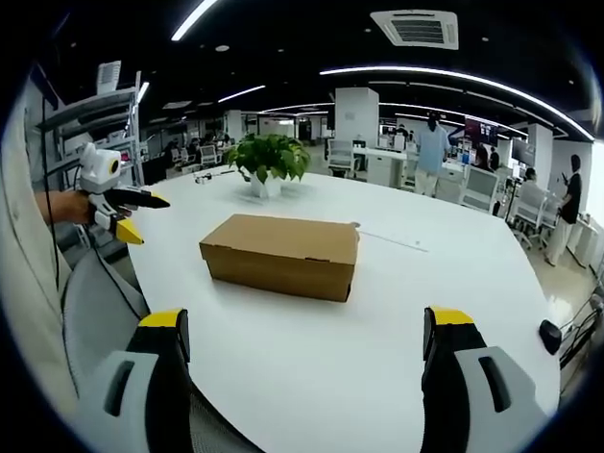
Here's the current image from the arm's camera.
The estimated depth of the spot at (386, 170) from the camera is 294 cm.
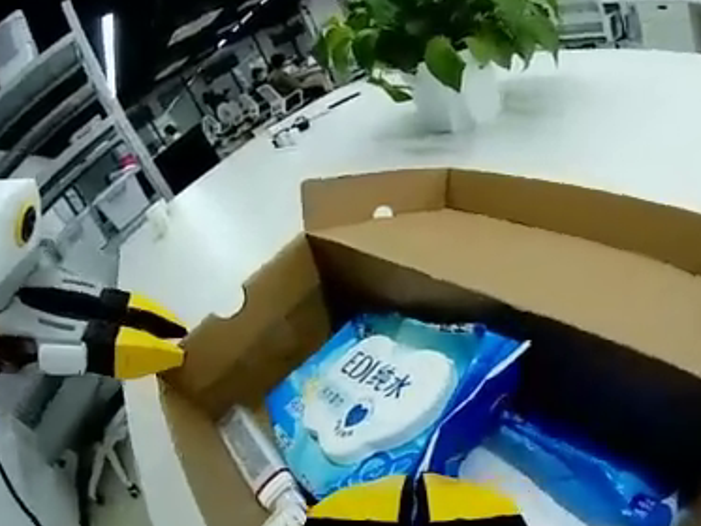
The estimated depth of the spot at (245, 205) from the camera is 80 cm.
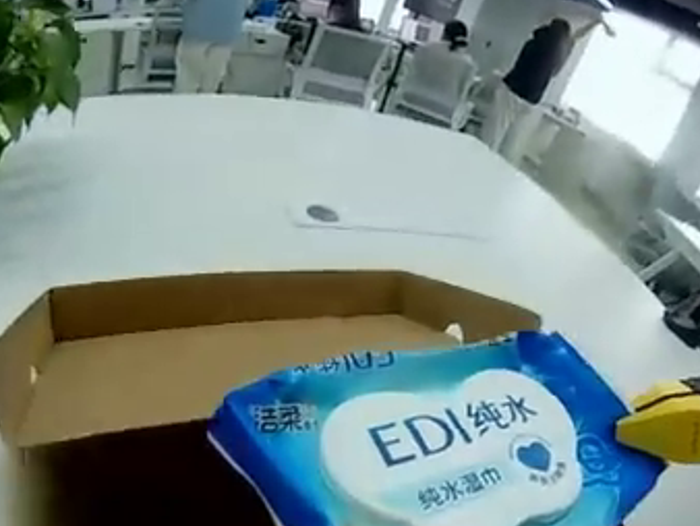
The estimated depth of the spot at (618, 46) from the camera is 393 cm.
